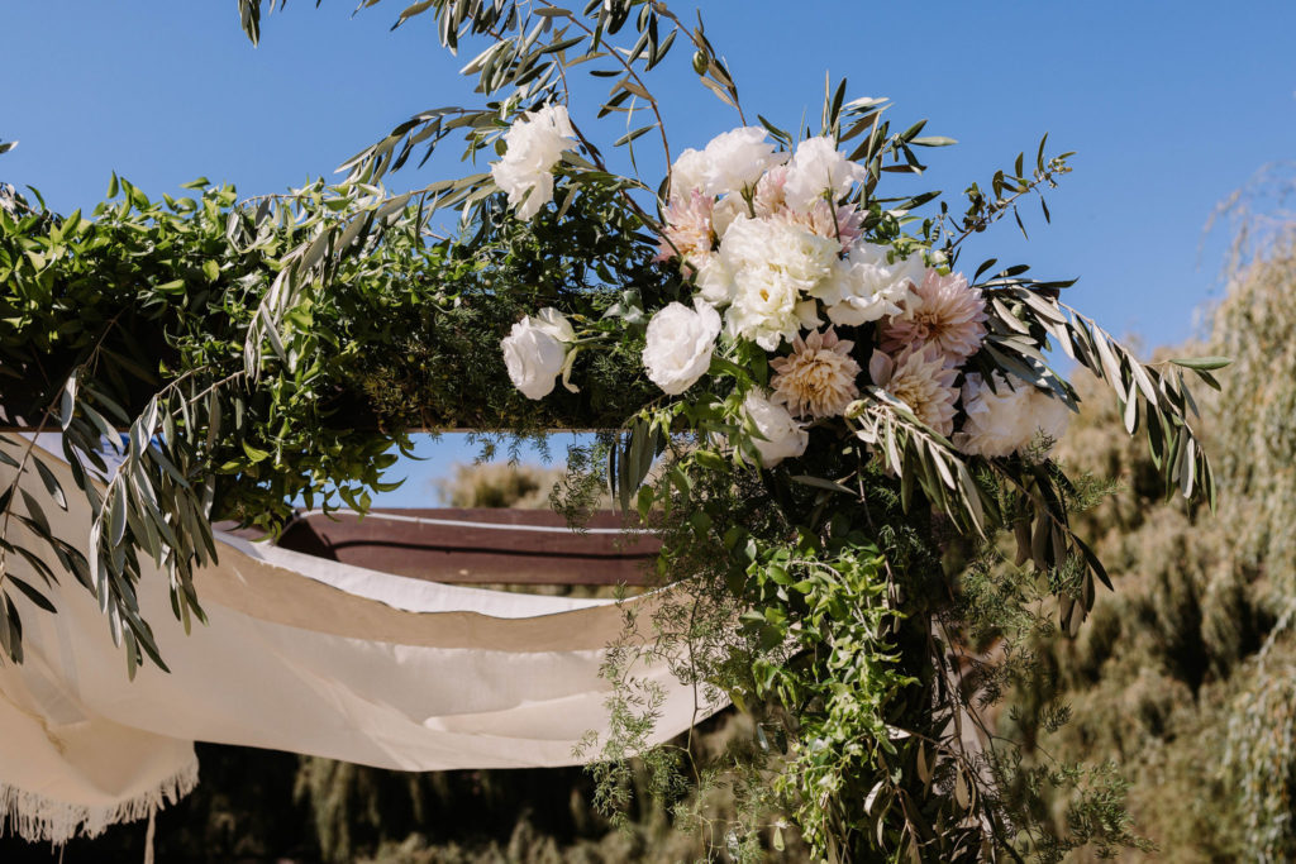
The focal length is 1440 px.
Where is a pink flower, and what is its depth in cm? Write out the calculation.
Position in the image: (810, 215)
Endpoints: (756, 187), (859, 234)
Span in pixels = √((859 - 756)² + (234 - 187)²) = 113 px
Real span ≈ 11.3 cm
Distance = focal length · real span / span in pixels = 1440 · 11.3 / 113 = 144.0 cm
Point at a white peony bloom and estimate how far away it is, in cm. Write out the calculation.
Position in the image: (770, 278)
Endpoints: (744, 337), (794, 224)
Span in pixels = √((794 - 744)² + (337 - 224)²) = 124 px
Real span ≈ 11.9 cm
Distance = focal length · real span / span in pixels = 1440 · 11.9 / 124 = 138.2 cm
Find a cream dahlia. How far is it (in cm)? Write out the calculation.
Position in the image: (938, 319)
Endpoints: (881, 335), (984, 305)
Span in pixels = √((984 - 881)² + (335 - 305)²) = 107 px
Real span ≈ 10.6 cm
Distance = focal length · real span / span in pixels = 1440 · 10.6 / 107 = 142.7 cm
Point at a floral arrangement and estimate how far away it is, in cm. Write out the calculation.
Position in the image: (792, 302)
Endpoints: (491, 172), (1067, 421)
Span in pixels = √((1067 - 491)² + (421 - 172)²) = 628 px
Real span ≈ 61.8 cm
Distance = focal length · real span / span in pixels = 1440 · 61.8 / 628 = 141.7 cm
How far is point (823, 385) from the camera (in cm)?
140.0
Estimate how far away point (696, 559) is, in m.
1.48
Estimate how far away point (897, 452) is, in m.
1.34
